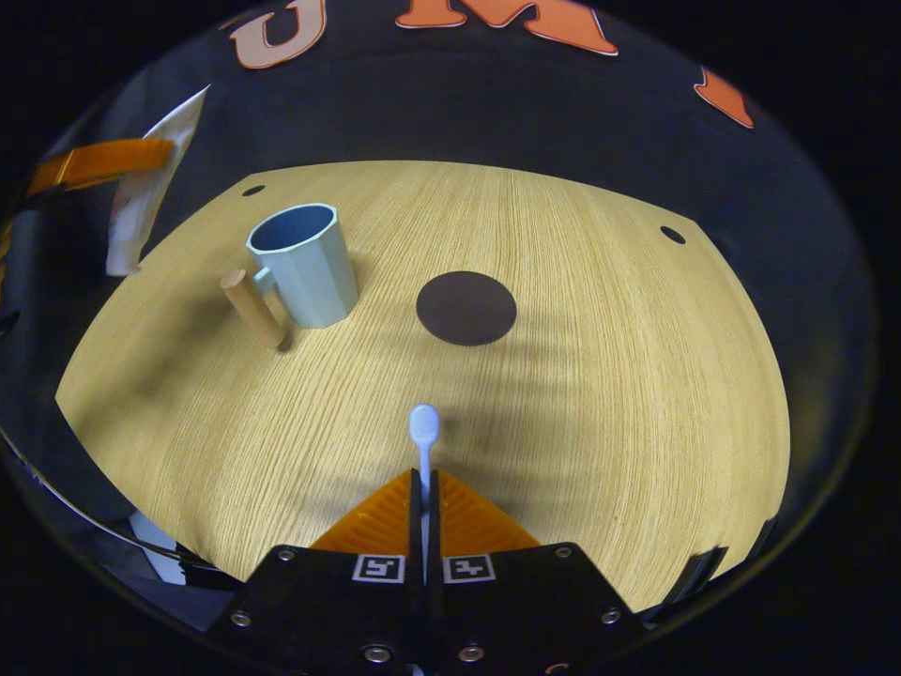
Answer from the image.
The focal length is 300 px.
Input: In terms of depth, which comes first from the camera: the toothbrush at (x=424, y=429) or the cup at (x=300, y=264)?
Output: Going with the toothbrush.
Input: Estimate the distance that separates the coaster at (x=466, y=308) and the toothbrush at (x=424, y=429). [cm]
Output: Somewhere around 14.9 cm.
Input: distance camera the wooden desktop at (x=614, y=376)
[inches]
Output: The wooden desktop at (x=614, y=376) sits about 8.2 in away.
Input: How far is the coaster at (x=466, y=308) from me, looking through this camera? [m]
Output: I'd estimate 0.255 m.
